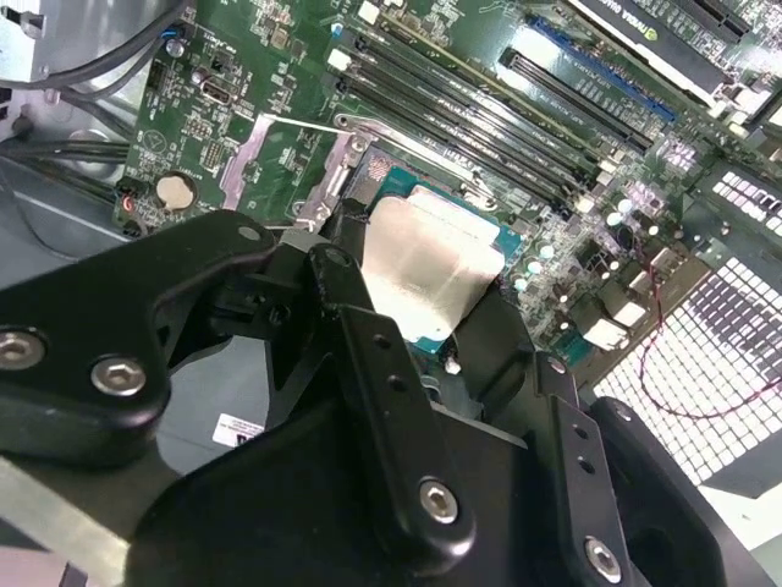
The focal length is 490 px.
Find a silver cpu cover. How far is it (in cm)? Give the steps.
Location: (433, 262)
Edge pixels: (370, 220), (476, 302)
Apparent size = sqrt((476 - 370)^2 + (302 - 220)^2) = 134 px
Actual size ≈ 4.2 cm
Depth = focal length * actual size / apparent size = 490 * 4.2 / 134 = 15.4 cm
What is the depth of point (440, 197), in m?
0.14
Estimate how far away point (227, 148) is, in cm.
26.3
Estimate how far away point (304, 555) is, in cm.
5.6
